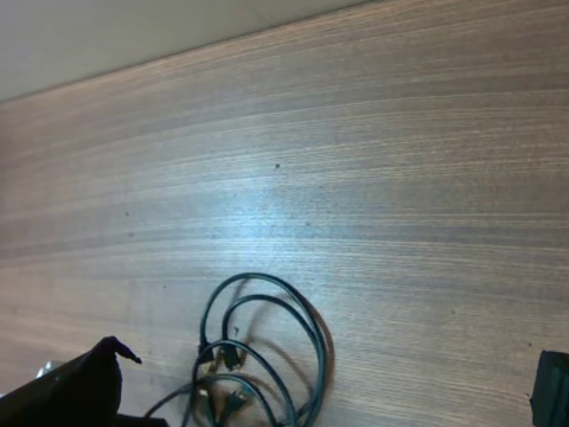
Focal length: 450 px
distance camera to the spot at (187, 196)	21.3 in
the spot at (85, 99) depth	26.5 in
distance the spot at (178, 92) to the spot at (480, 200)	15.2 in
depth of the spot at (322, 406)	16.4 in
